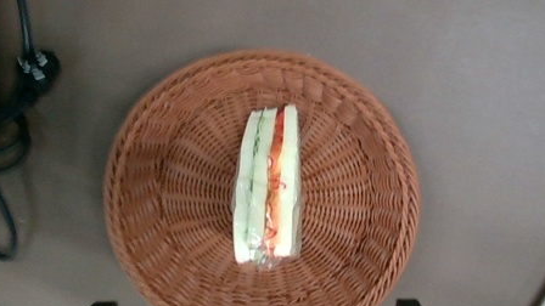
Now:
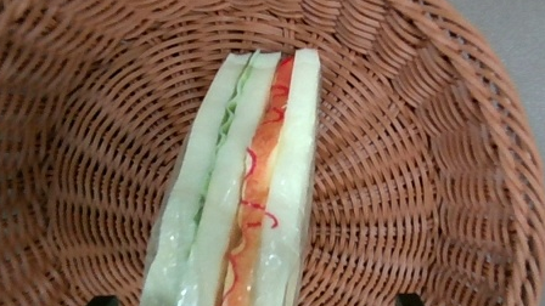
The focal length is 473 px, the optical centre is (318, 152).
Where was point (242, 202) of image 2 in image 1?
[269, 179]
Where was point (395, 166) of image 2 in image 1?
[343, 157]
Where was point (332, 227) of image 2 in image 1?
[315, 193]
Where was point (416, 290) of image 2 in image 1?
[365, 222]
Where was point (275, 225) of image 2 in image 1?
[285, 187]
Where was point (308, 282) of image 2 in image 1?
[306, 224]
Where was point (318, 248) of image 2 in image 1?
[309, 205]
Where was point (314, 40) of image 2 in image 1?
[293, 98]
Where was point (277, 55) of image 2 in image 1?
[276, 109]
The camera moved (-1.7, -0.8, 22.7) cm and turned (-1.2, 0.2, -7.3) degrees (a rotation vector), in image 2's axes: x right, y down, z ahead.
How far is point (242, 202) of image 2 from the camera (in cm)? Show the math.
In image 1: (269, 179)
Lens distortion: small
With the camera's turn undone = (269, 179) rotated by (1.2, -0.2, 7.3) degrees = (265, 163)
Parallax in y = 163 - 202 = -39 px
Pixels from centre = 163 - 152 = 11 px
Depth = (focal length × move down - pixels from centre × move ahead) / parallax = (473 × (-0.8) - 11 × 22.7) / (-39) = (-378.4 - 249.7) / (-39) = -628.1 / (-39) = 16.1 cm
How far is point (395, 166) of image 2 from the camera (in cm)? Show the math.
In image 1: (343, 157)
Lens distortion: small
With the camera's turn undone = (343, 157) rotated by (1.2, -0.2, 7.3) degrees = (341, 150)
Parallax in x = 341 - 395 = -54 px
Pixels from centre = 341 - 318 = 23 px
Depth = (focal length × move right - pixels from centre × move ahead) / parallax = (473 × (-1.7) - 23 × 22.7) / (-54) = (-804.1 - 522.1) / (-54) = -1326.2 / (-54) = 24.6 cm
